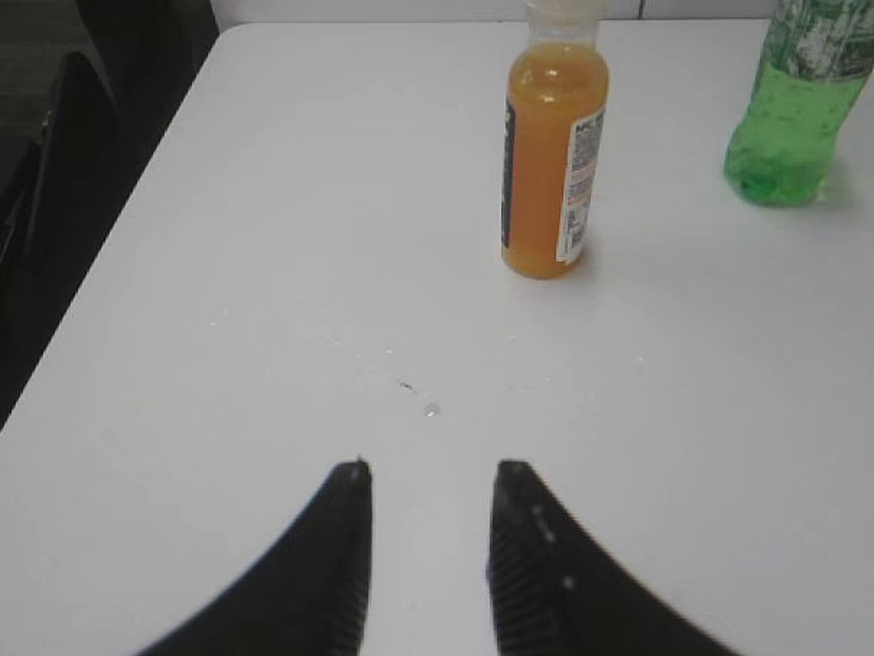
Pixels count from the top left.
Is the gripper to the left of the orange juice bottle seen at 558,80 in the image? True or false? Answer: True
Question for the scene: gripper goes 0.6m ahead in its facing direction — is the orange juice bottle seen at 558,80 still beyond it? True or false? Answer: False
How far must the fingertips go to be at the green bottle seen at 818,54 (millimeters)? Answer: Approx. 388mm
